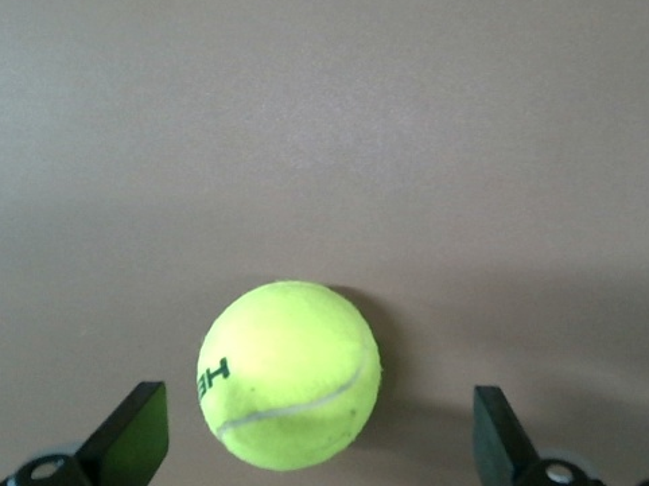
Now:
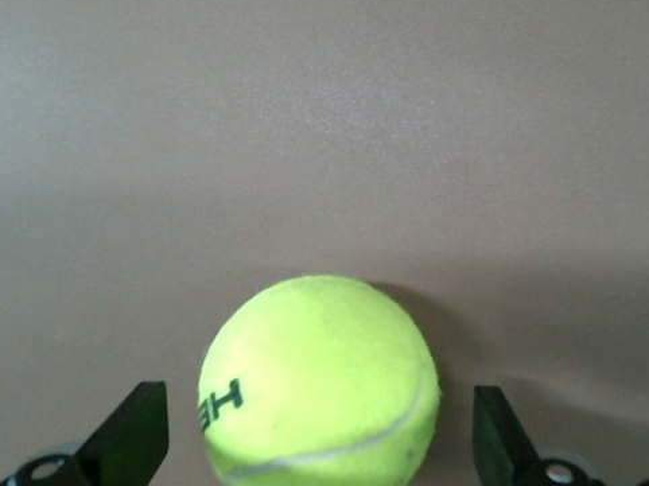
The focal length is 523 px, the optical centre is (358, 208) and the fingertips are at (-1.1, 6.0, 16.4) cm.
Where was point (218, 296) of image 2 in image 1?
[213, 299]
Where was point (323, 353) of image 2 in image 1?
[287, 337]
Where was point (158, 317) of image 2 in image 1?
[160, 317]
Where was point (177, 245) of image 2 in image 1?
[175, 254]
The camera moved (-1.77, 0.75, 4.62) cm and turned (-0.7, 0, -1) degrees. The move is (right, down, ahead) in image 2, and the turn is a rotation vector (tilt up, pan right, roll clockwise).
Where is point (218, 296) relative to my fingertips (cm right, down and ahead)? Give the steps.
Match in image 1: (213, 299)
Lens distortion: small, but the point shifts too little to triangulate reliably
Depth by eye ≈ 19.1 cm
Right of the camera = (x − centre x) × depth ÷ focal length = (218 − 358) × 19.1 ÷ 523 = -5.1 cm
Down from the camera = (y − centre y) × depth ÷ focal length = (296 − 208) × 19.1 ÷ 523 = 3.2 cm
From the fingertips = (right, down, depth) − fingertips = (-5.1, 3.2, 19.1) − (-1.1, 6.0, 16.4) = (-4.0, -2.8, 2.7) cm
Would the fingertips close on that exact spot? no
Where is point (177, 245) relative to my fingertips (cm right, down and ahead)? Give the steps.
Match in image 1: (175, 254)
Lens distortion: small
Without the rotation = (175, 254) rotated by (0.7, 0, 1) degrees = (174, 244)
Shift in x = 174 − 177 = -3 px, too small to triangulate
Depth by eye ≈ 19.5 cm
Right of the camera = (x − centre x) × depth ÷ focal length = (177 − 358) × 19.5 ÷ 523 = -6.7 cm
Down from the camera = (y − centre y) × depth ÷ focal length = (245 − 208) × 19.5 ÷ 523 = 1.4 cm
From the fingertips = (right, down, depth) − fingertips = (-6.7, 1.4, 19.5) − (-1.1, 6.0, 16.4) = (-5.6, -4.6, 3.1) cm
Would the fingertips close on that exact spot? no
